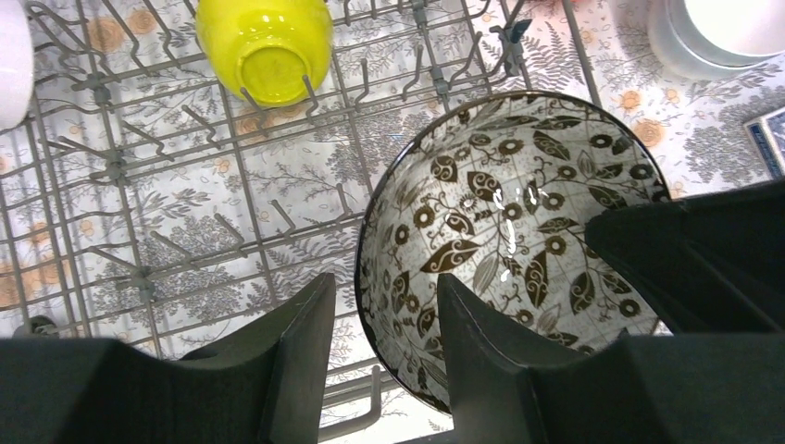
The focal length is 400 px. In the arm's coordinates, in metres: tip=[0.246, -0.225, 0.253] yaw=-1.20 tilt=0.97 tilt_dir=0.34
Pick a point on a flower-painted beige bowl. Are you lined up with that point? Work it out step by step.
Flower-painted beige bowl: pixel (527, 162)
Going straight down, the gripper lands at: (388, 276)
Offset right in the picture ≈ 0.058 m
Offset up in the picture ≈ 0.046 m
Picture right, in the arm's axes = (cos(yaw), sin(yaw)) = (cos(-1.20), sin(-1.20)) = (0.362, -0.932)
Picture up, in the arm's axes = (-sin(yaw), cos(yaw)) = (0.932, 0.362)
Move = offset right × picture right + offset up × picture up = 0.058 × (0.362, -0.932) + 0.046 × (0.932, 0.362) = (0.064, -0.037) m
Goal = tip + move = (0.246, -0.225) + (0.064, -0.037) = (0.310, -0.262) m
Distance to move = √(0.064² + (-0.037)²) = 0.074 m
Lined up (within 0.02 m)? 0.074 ≥ 0.02, so no
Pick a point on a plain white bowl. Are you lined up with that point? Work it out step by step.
Plain white bowl: pixel (20, 68)
Going straight down, the gripper lands at: (388, 276)
Offset right in the picture ≈ -0.275 m
Offset up in the picture ≈ 0.153 m
Picture right, in the arm's axes = (cos(yaw), sin(yaw)) = (cos(-1.20), sin(-1.20)) = (0.362, -0.932)
Picture up, in the arm's axes = (-sin(yaw), cos(yaw)) = (0.932, 0.362)
Move = offset right × picture right + offset up × picture up = -0.275 × (0.362, -0.932) + 0.153 × (0.932, 0.362) = (0.043, 0.312) m
Goal = tip + move = (0.246, -0.225) + (0.043, 0.312) = (0.289, 0.087) m
Distance to move = √(0.043² + 0.312²) = 0.315 m
Lined up (within 0.02 m)? 0.315 ≥ 0.02, so no
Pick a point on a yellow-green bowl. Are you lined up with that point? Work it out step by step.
Yellow-green bowl: pixel (266, 37)
Going straight down, the gripper lands at: (388, 276)
Offset right in the picture ≈ -0.087 m
Offset up in the picture ≈ 0.172 m
Picture right, in the arm's axes = (cos(yaw), sin(yaw)) = (cos(-1.20), sin(-1.20)) = (0.362, -0.932)
Picture up, in the arm's axes = (-sin(yaw), cos(yaw)) = (0.932, 0.362)
Move = offset right × picture right + offset up × picture up = -0.087 × (0.362, -0.932) + 0.172 × (0.932, 0.362) = (0.129, 0.143) m
Goal = tip + move = (0.246, -0.225) + (0.129, 0.143) = (0.375, -0.082) m
Distance to move = √(0.129² + 0.143²) = 0.193 m
Lined up (within 0.02 m)? 0.193 ≥ 0.02, so no
